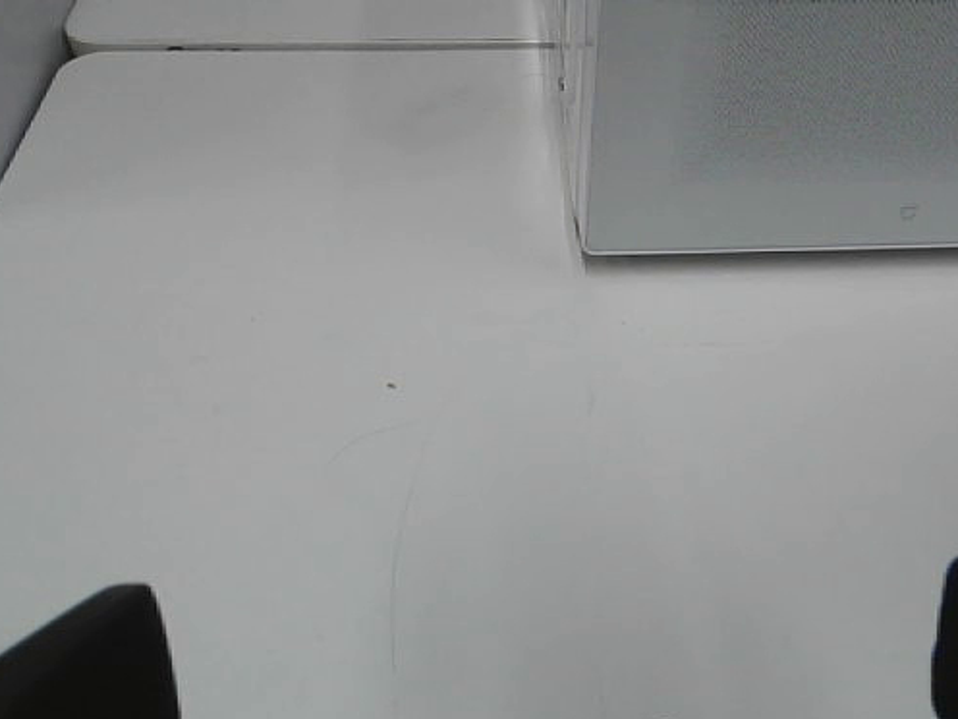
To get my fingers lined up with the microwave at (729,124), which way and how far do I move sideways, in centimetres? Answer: Right 9.0 centimetres
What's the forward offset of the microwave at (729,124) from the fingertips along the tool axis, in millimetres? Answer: 386 millimetres
